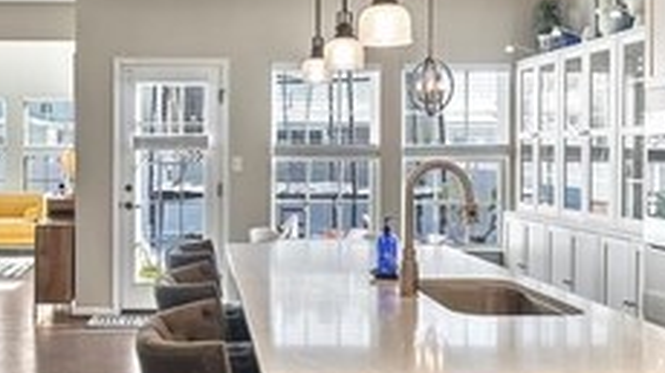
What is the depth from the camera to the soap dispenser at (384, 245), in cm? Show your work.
Edge pixels: (389, 217), (386, 279)
Real size parallel to the image plane ≈ 21.5 cm
Size in pixels = √((389 − 386)² + (279 − 217)²) = 62 px
Focal length ≈ 910 px
Depth = focal length × real size ÷ size in pixels = 910 × 21.5 ÷ 62 = 315.6 cm
